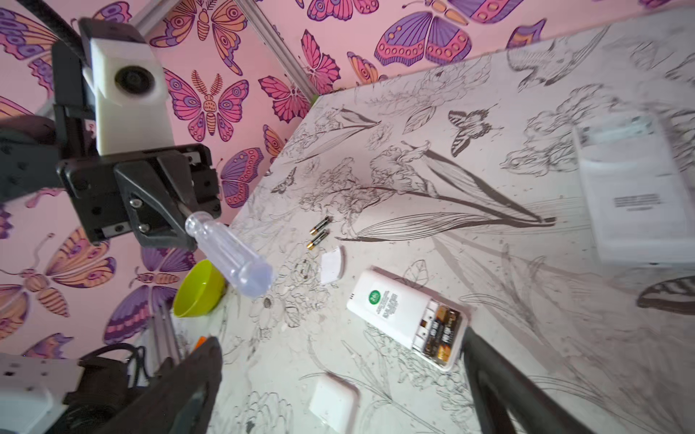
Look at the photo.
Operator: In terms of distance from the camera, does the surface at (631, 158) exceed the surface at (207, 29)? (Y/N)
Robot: N.
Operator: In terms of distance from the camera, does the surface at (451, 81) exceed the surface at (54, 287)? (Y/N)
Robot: N.
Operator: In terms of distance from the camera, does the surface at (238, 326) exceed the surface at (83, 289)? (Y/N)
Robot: N.
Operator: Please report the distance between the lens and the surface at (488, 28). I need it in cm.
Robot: 41.6 centimetres.
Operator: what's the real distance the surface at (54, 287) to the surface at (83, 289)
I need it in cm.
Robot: 4.6 centimetres.
